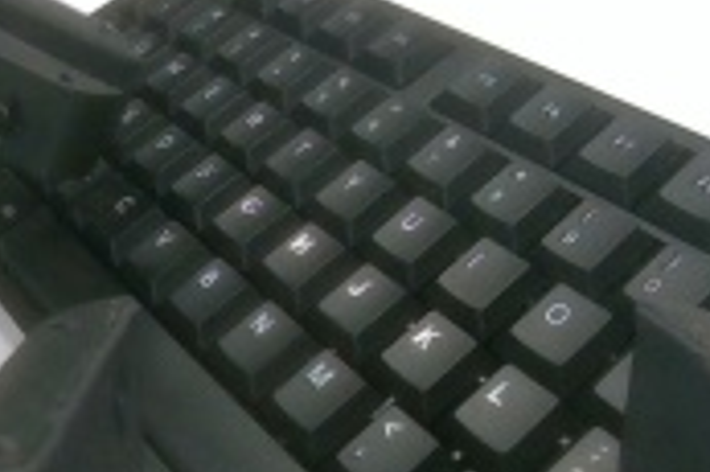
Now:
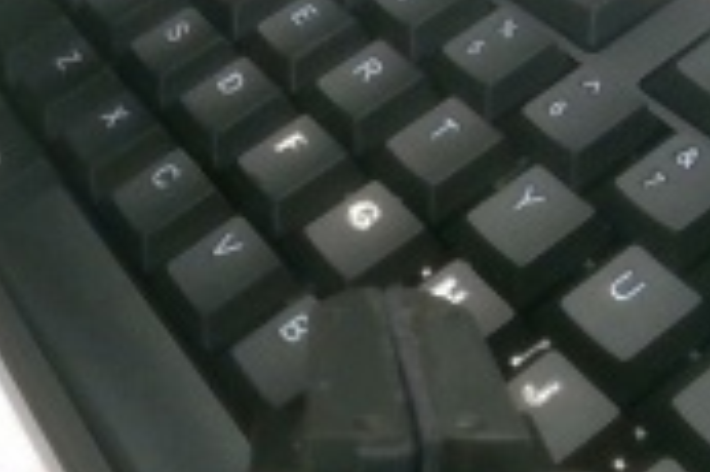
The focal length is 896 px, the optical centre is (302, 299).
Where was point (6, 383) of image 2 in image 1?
hidden
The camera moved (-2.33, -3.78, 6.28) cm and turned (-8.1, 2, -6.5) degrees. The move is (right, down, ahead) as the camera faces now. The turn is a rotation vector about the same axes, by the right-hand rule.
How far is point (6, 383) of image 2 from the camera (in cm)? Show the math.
Match in image 1: hidden, so can't triangulate
Depth by eye: about 15.2 cm
